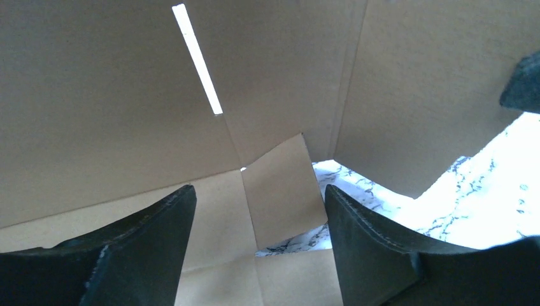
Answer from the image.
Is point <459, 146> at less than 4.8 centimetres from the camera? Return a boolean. false
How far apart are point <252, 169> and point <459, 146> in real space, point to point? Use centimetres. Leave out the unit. 12.0
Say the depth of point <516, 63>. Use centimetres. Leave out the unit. 7.8
